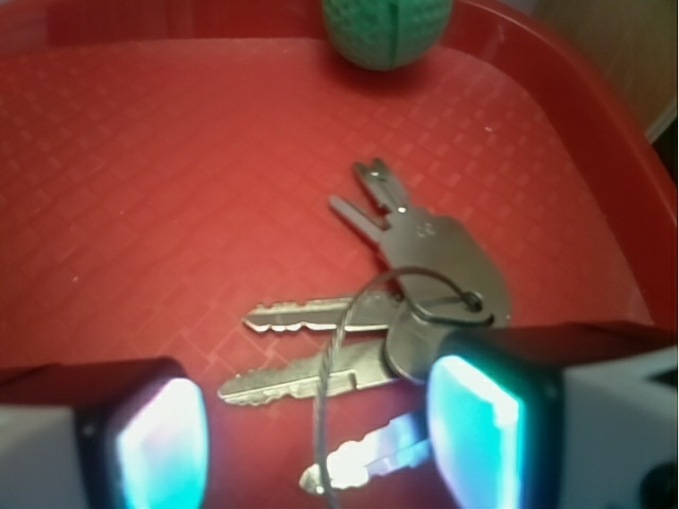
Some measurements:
- dist the surface at (515, 290) to the surface at (262, 420)?
- About 7.0 cm.
- From where this photo was taken, how far away is the surface at (639, 274)?
- About 9.3 cm.
- Range to the surface at (515, 290)?
- About 8.9 cm.
- Give the depth of the surface at (627, 212) relative to the camera.
- About 9.6 cm.
- What's the range from the camera to the surface at (597, 102)?
- About 10.2 cm.
- Tell me the distance from the camera to the surface at (262, 420).
- About 7.1 cm.
- is the surface at (519, 123) behind the surface at (127, 151) depth-wise
(yes/no)
- Yes.
